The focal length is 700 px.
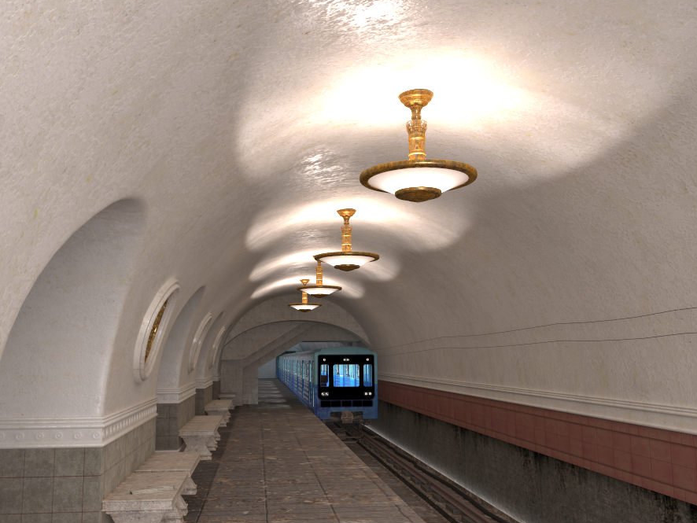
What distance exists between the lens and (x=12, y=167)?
113 inches

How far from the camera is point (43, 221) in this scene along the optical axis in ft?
11.4

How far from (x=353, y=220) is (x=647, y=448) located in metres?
5.77

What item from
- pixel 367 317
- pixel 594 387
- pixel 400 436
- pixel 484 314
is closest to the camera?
pixel 594 387

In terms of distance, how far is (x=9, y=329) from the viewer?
3.50m

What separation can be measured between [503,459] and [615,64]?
887 cm

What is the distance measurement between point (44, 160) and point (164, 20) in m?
0.84

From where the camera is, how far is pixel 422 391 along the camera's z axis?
18.1 metres

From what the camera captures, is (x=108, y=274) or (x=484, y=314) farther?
(x=484, y=314)

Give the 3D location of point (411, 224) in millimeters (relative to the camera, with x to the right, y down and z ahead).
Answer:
(995, -589, 11159)

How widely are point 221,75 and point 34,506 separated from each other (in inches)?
161

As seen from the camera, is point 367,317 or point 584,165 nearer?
point 584,165

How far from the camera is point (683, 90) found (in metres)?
4.95

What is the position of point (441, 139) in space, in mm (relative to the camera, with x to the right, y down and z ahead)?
(968, -1268, 7289)

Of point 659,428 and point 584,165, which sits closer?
point 584,165

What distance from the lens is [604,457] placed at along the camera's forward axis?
8634 millimetres

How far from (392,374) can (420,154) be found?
16457 mm

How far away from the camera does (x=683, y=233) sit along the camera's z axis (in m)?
6.26

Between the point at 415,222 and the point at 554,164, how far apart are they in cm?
412

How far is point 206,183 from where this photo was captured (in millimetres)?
6128

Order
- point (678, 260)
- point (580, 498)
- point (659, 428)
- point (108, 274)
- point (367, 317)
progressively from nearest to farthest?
point (108, 274)
point (678, 260)
point (659, 428)
point (580, 498)
point (367, 317)

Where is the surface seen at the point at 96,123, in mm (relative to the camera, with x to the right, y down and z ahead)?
(-1243, -679, 3403)

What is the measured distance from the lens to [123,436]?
699 cm
